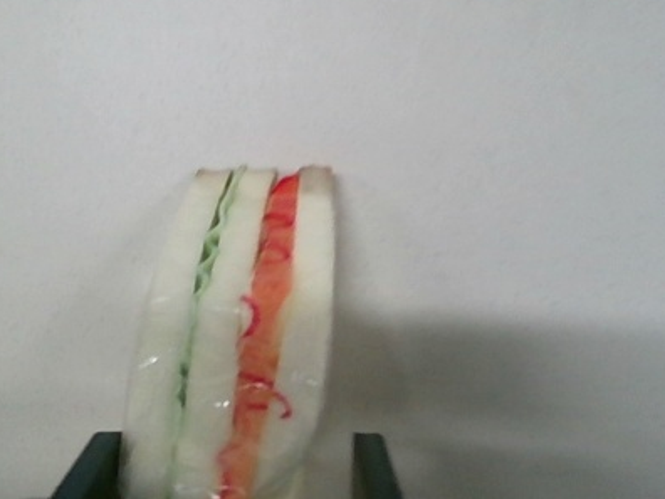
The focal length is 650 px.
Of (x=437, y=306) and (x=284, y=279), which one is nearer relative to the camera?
(x=284, y=279)

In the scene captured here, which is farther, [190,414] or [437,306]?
[437,306]

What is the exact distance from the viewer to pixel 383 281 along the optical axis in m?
0.220

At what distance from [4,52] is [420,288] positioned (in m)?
0.161

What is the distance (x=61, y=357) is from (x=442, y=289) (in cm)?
13.3

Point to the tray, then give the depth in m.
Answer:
[555, 93], 0.216 m

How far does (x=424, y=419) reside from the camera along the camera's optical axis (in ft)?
0.737

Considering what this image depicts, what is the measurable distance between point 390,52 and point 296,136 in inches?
1.61

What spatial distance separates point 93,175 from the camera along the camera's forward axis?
21.6 cm

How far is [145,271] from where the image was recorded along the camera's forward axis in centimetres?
21.9

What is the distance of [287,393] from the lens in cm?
14.3

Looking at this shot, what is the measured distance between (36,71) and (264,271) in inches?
4.75

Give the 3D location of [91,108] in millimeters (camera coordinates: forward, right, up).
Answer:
(214, -81, 47)

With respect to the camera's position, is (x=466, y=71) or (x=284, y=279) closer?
(x=284, y=279)

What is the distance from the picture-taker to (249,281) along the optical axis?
15.3cm

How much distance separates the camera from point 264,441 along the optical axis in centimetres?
13.9

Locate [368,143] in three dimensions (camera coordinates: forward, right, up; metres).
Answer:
(0.217, 0.012, 0.035)

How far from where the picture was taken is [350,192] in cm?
21.8

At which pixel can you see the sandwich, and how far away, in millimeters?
(235,378), 143 millimeters
